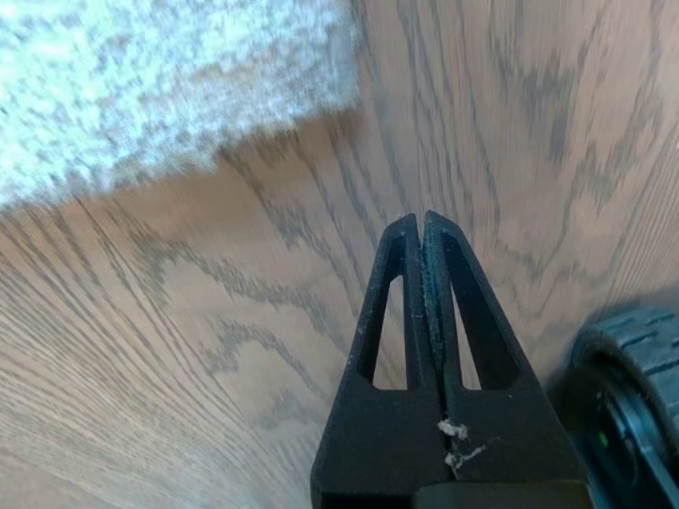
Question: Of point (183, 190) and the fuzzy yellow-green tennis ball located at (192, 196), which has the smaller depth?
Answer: not in frame

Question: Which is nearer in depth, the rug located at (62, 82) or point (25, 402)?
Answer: the rug located at (62, 82)

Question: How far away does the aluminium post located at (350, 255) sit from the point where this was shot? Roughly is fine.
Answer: not found

